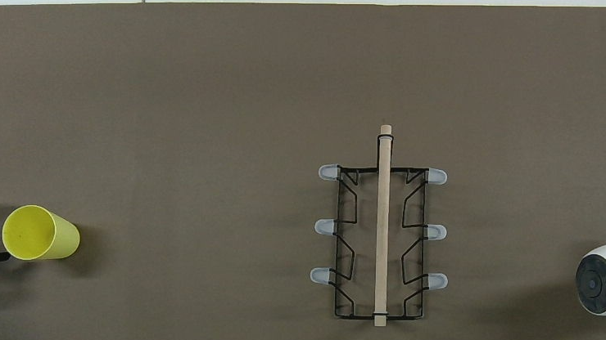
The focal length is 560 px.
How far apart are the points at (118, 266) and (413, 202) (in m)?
0.459
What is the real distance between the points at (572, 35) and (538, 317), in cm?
45.1
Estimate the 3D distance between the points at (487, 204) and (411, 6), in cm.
34.1
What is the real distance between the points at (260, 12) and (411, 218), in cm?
40.8
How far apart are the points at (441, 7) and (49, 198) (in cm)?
68.3
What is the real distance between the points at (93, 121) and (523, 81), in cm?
67.9
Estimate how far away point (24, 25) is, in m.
0.897
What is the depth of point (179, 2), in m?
0.901
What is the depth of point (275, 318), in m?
0.844
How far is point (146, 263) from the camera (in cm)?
85.0
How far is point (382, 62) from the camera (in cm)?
89.1
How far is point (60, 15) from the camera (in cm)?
90.0
